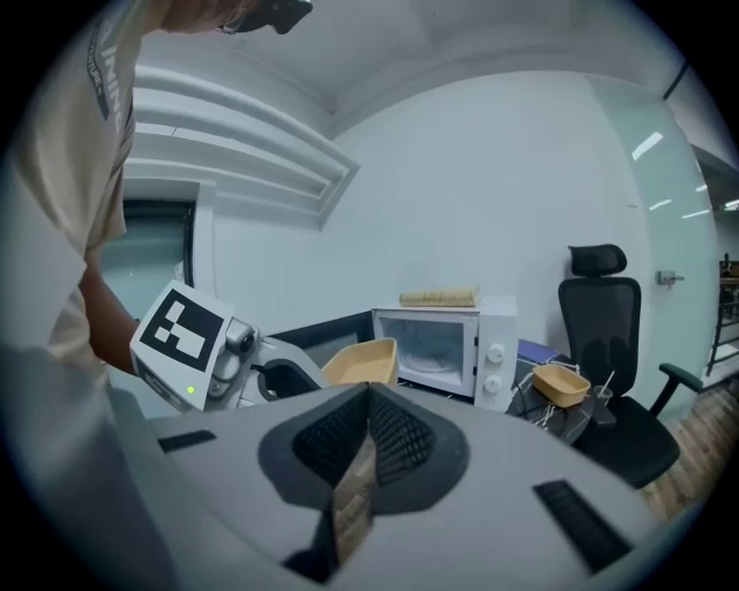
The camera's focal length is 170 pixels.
| the spot at pixel (489,256) camera distance (cm) | 82.4 |
| depth reading for the spot at pixel (350,237) (cm) | 133.6 |
| distance the spot at pixel (269,146) to the spot at pixel (365,172) (cm) | 71.8 |
| lens-to-spot at pixel (365,172) distance (cm) | 119.4 |
